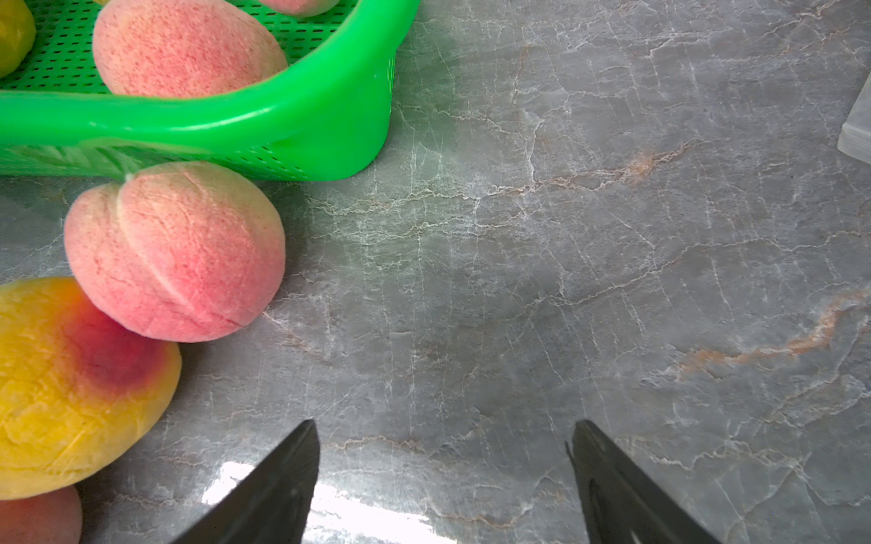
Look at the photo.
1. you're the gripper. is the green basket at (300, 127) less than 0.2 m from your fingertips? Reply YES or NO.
YES
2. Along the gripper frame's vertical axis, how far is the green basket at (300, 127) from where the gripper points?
up: 0.081 m
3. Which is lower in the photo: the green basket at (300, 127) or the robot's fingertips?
the robot's fingertips
